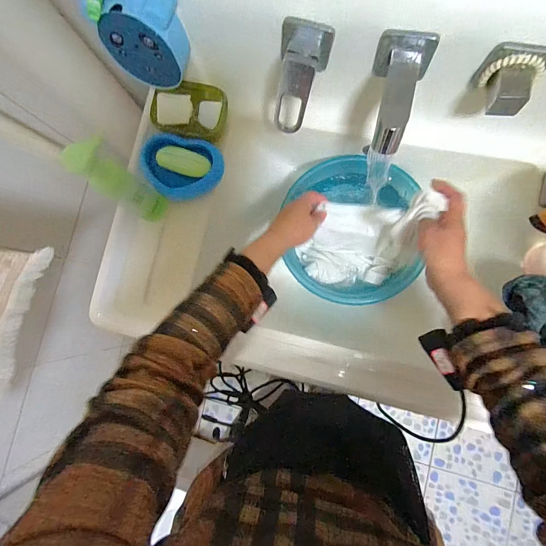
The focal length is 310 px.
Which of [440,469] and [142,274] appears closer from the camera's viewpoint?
[142,274]

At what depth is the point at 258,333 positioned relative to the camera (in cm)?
52.0

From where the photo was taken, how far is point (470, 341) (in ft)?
1.018

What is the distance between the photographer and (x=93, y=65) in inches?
21.52

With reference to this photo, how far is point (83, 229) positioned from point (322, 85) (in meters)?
0.623

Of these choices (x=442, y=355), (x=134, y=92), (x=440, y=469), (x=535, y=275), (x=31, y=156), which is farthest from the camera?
(x=440, y=469)

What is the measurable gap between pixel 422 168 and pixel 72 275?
79.6 cm

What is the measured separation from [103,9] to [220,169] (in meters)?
0.228

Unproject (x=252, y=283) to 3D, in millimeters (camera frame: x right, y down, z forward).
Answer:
(-23, 12, 345)

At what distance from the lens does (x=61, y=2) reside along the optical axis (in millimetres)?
469

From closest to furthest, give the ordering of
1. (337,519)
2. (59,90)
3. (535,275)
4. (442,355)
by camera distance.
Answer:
(337,519) < (442,355) < (535,275) < (59,90)

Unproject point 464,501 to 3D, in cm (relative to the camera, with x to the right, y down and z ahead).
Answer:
(69.2, 82.8, 111.8)

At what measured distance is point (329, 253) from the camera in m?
0.577

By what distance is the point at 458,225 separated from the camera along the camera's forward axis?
1.232 feet

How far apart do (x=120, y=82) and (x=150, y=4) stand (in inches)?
13.58

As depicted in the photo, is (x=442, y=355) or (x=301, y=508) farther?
(x=442, y=355)

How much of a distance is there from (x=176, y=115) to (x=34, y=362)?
25.36 inches

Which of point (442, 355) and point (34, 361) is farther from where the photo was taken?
point (34, 361)

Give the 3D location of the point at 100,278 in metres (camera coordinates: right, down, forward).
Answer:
(-0.282, 0.009, 0.505)

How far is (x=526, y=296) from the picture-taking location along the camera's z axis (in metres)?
0.414

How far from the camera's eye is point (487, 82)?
0.373 m

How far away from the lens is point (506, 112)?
36.6 centimetres

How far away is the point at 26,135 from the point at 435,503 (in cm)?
160.8
